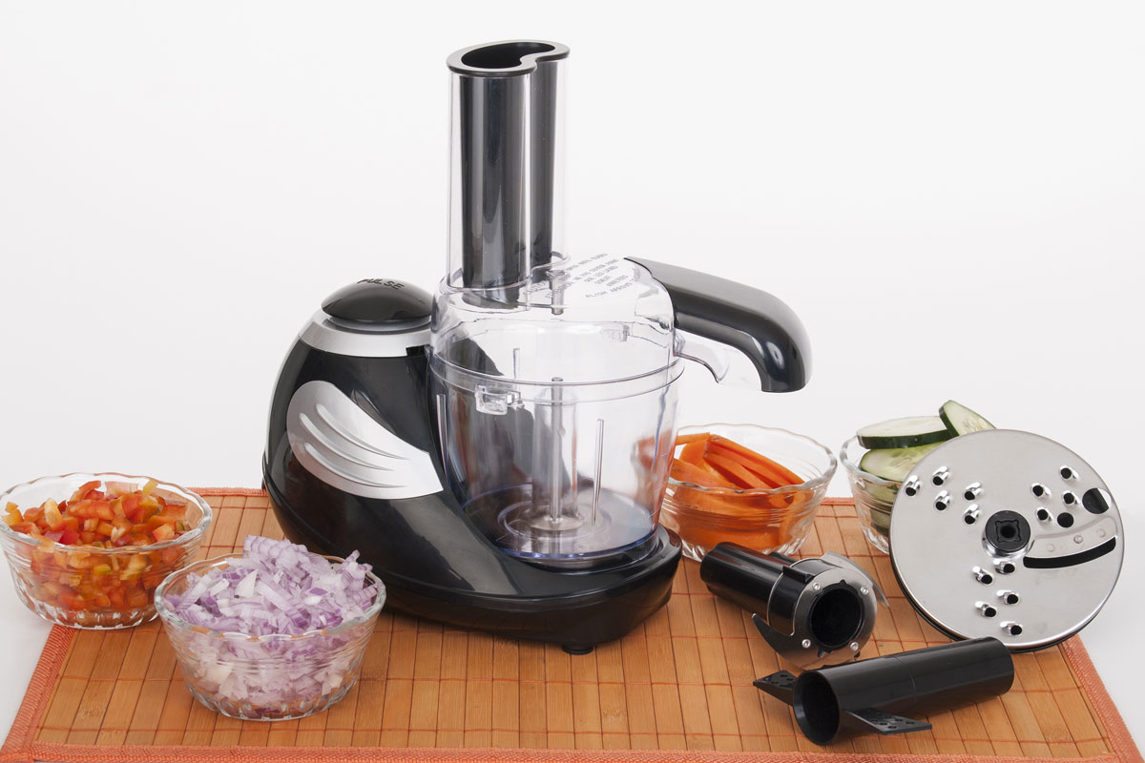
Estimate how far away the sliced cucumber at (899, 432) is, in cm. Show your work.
Endpoints: (856, 436), (949, 428)
True size ≈ 6.8 cm
Apparent size = √((949 - 856)² + (436 - 428)²) = 93 px
Focal length ≈ 2600 px
Depth = focal length × true size / apparent size = 2600 × 6.8 / 93 = 190.1 cm
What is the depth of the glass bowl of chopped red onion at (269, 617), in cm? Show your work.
Endpoints: (155, 601), (385, 601)
True size ≈ 14.7 cm
Apparent size = 385 - 155 = 230 px
Depth = focal length × true size / apparent size = 2600 × 14.7 / 230 = 166.2 cm
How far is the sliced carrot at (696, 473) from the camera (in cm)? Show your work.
Endpoints: (670, 469), (731, 484)
True size ≈ 4.5 cm
Apparent size = √((731 - 670)² + (484 - 469)²) = 63 px
Depth = focal length × true size / apparent size = 2600 × 4.5 / 63 = 185.7 cm
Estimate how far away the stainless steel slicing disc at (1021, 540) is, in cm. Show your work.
Endpoints: (889, 540), (1123, 540)
True size ≈ 16.0 cm
Apparent size = 1123 - 889 = 234 px
Depth = focal length × true size / apparent size = 2600 × 16.0 / 234 = 177.8 cm
